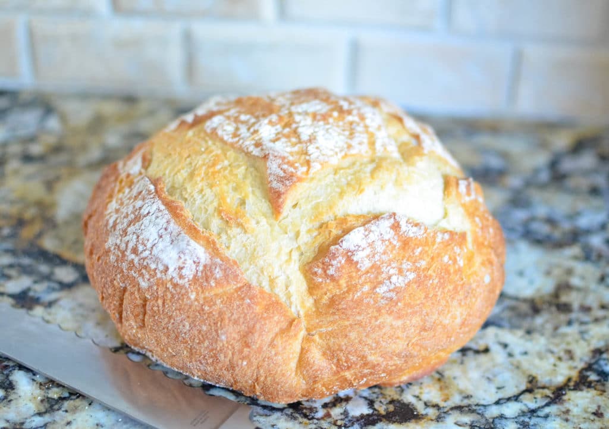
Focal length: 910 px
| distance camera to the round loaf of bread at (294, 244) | 18 inches |
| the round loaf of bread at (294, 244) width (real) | 8 inches |
